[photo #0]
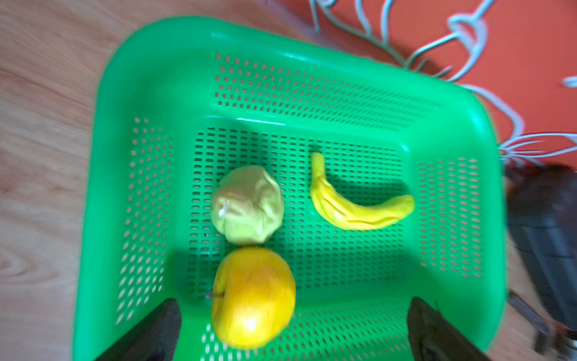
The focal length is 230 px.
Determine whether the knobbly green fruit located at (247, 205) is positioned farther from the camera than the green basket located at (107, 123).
yes
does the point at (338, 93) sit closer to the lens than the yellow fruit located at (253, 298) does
no
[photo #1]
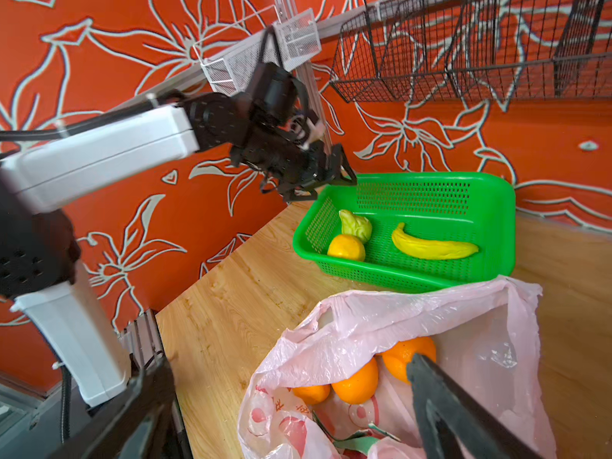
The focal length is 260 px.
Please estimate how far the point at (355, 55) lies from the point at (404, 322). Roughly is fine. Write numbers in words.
five hundred eighty-seven millimetres
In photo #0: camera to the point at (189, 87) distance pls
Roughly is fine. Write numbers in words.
two hundred seven millimetres
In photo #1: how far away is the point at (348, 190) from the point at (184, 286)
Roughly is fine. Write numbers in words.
five hundred forty-one millimetres
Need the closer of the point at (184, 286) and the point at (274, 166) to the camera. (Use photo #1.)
the point at (274, 166)
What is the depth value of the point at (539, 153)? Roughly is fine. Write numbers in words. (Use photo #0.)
three hundred eighty-two millimetres
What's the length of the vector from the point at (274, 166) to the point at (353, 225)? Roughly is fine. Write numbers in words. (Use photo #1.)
two hundred fifty-six millimetres
